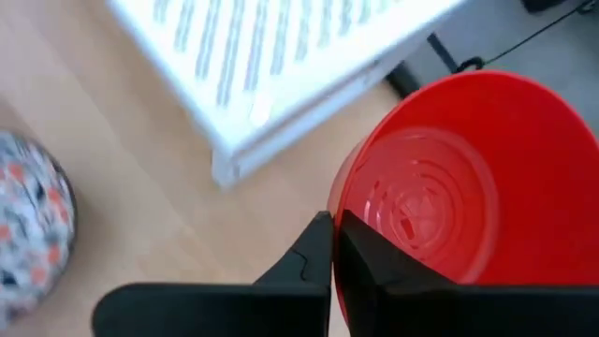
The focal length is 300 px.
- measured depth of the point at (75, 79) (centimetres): 25
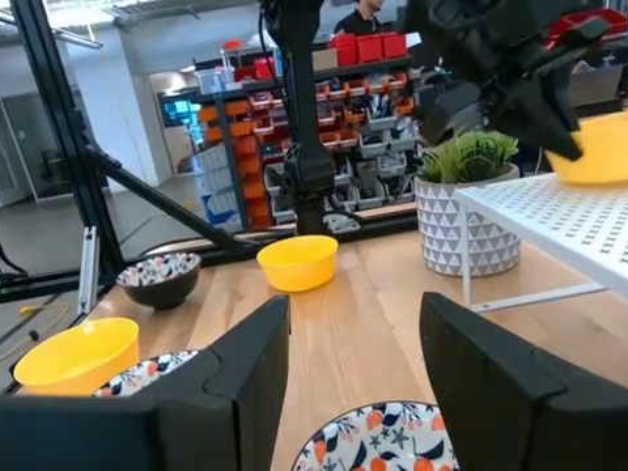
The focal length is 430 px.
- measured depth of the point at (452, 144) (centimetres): 53
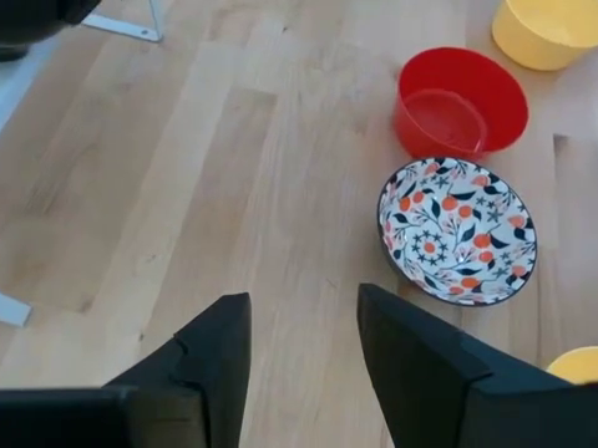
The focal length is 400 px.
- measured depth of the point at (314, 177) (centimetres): 37
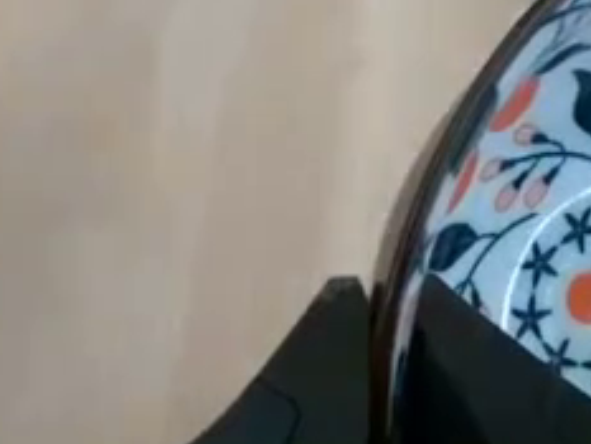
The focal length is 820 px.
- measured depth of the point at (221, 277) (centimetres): 28
